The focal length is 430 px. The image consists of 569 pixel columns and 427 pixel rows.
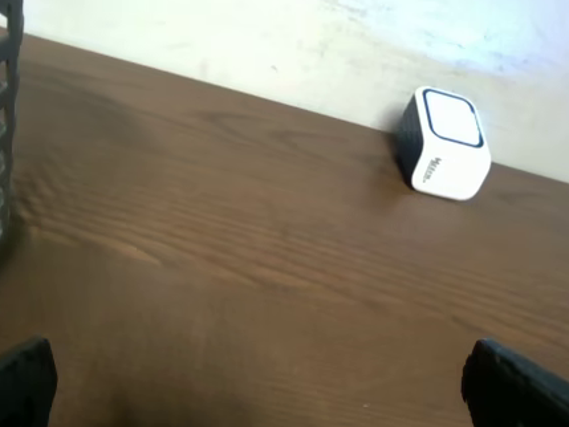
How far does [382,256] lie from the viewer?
396 millimetres

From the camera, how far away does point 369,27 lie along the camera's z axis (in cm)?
53.2

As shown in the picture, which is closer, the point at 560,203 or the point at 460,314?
the point at 460,314

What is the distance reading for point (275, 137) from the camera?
0.505m

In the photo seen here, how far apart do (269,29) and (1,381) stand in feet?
1.720

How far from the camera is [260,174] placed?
0.435 metres

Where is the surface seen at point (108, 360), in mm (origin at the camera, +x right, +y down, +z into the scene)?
(-100, 83, 237)

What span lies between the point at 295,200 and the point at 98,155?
0.610ft

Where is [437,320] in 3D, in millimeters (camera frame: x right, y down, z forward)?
(122, 86, 356)

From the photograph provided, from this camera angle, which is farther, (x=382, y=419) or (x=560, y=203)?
(x=560, y=203)

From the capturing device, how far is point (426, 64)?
1.842ft

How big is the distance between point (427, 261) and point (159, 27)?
0.414 metres

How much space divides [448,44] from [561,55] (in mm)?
145

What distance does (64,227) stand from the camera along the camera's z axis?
299 mm

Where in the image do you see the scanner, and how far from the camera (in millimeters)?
(443,145), 483 millimeters

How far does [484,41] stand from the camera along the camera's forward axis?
1.797ft

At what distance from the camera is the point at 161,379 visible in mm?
239

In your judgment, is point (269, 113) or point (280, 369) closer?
point (280, 369)
